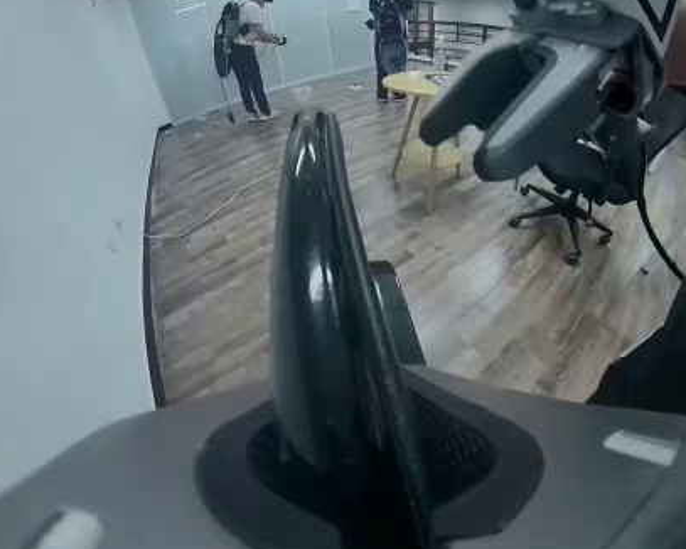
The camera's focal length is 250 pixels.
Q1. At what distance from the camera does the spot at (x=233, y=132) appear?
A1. It's about 2687 mm away.

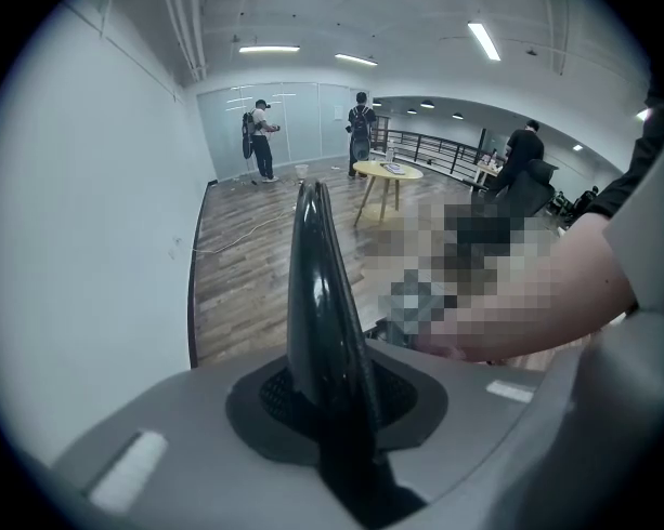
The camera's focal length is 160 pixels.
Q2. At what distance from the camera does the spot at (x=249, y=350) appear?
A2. It's about 895 mm away.

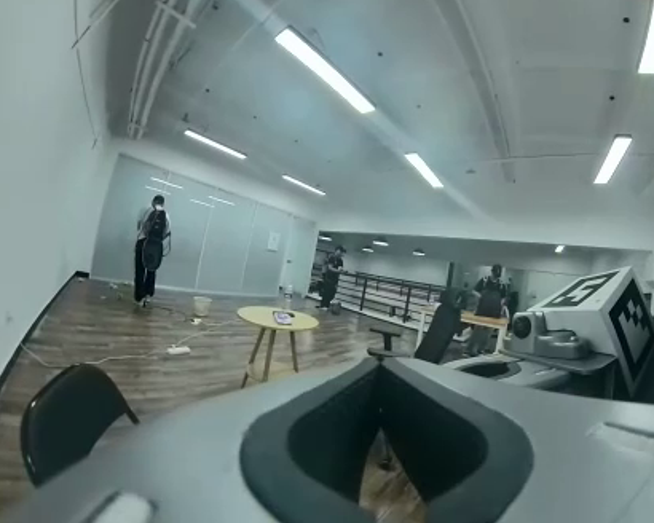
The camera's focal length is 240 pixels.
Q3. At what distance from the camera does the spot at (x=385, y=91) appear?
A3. It's about 2621 mm away.

